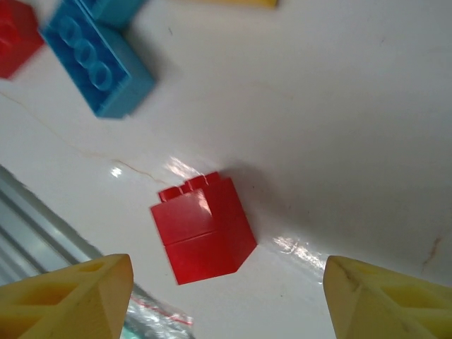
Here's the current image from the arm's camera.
Prompt: how far ahead of the gripper tips is the red lego near (203, 226) along its axis
Response: To be level with the red lego near (203, 226), the gripper must still advance 2.6 cm.

Prompt: How far apart sideways are the gripper tips and the red lego near (203, 226), and in what direction?
Response: Seen from the wrist camera, the red lego near (203, 226) is offset from the fingertips by 1.1 cm to the left.

